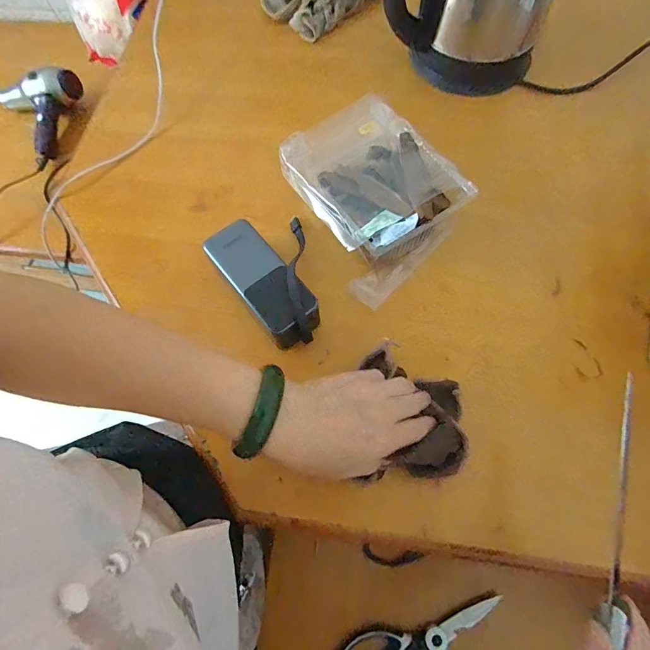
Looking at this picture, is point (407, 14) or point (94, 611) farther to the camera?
point (407, 14)

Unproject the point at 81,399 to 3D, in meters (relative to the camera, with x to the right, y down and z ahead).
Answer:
(-0.173, 0.053, 0.281)

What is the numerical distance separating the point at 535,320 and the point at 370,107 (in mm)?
291

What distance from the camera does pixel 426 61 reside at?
52.0cm

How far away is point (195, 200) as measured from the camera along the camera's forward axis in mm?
482

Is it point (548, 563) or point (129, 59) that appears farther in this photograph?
point (129, 59)

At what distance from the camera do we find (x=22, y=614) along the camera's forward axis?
14.6 cm

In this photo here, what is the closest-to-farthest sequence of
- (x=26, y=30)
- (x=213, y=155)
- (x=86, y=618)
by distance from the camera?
1. (x=86, y=618)
2. (x=213, y=155)
3. (x=26, y=30)

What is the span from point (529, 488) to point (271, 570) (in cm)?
31.4

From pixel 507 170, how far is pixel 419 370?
281 millimetres

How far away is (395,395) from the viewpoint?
0.326 meters

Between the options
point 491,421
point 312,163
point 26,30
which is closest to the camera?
point 491,421

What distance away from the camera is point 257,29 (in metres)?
0.626

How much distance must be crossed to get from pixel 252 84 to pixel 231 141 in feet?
0.387

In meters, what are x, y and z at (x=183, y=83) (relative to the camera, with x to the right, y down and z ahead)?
(-0.199, -0.341, 0.558)

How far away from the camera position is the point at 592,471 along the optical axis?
0.350 m

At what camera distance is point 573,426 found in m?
0.373

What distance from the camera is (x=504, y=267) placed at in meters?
0.427

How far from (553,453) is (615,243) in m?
0.259

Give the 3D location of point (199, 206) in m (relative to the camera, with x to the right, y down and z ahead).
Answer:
(-0.153, -0.144, 0.482)

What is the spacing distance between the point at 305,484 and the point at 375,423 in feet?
0.349

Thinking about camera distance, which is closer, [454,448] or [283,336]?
[454,448]

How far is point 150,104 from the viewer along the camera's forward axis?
544 millimetres
